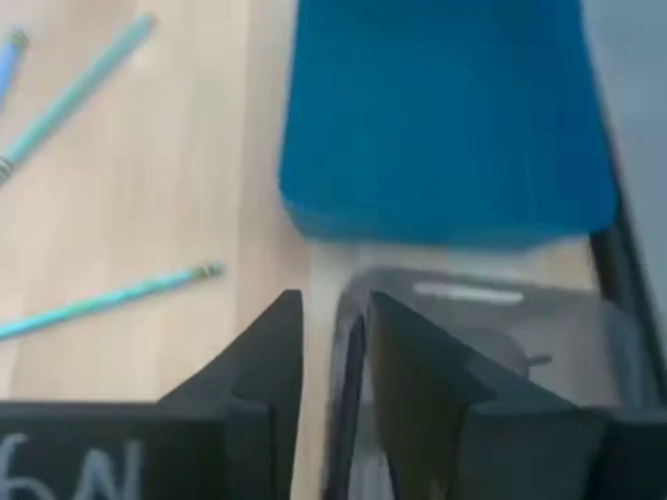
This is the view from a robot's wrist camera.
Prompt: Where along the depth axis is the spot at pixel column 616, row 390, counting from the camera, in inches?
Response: 11.3

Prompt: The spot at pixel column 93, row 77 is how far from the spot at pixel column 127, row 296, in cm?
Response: 17.8

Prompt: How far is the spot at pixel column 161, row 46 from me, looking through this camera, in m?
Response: 0.339

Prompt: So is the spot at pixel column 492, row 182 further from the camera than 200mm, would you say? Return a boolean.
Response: true

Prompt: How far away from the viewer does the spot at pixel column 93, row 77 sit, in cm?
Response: 32.5

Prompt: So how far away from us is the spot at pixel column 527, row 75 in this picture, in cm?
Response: 35.4

